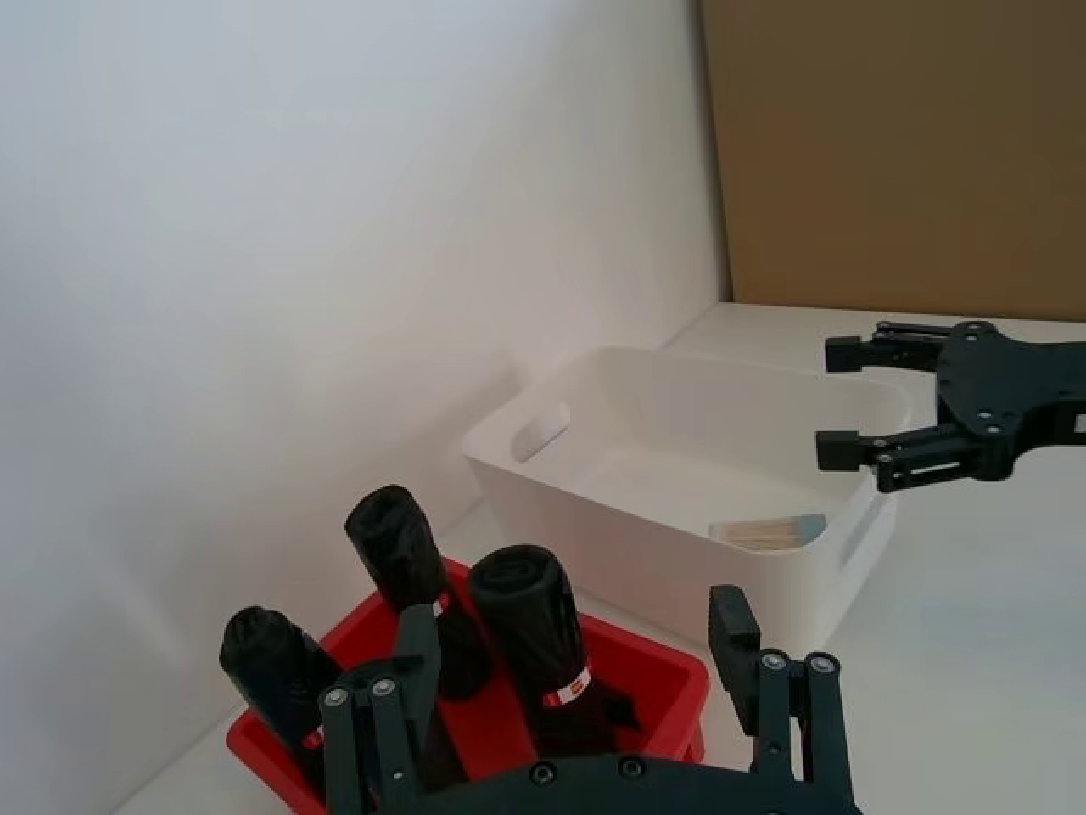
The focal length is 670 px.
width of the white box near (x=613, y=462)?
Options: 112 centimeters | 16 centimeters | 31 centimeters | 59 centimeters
31 centimeters

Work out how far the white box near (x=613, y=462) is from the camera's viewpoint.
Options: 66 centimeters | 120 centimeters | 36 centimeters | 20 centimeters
66 centimeters

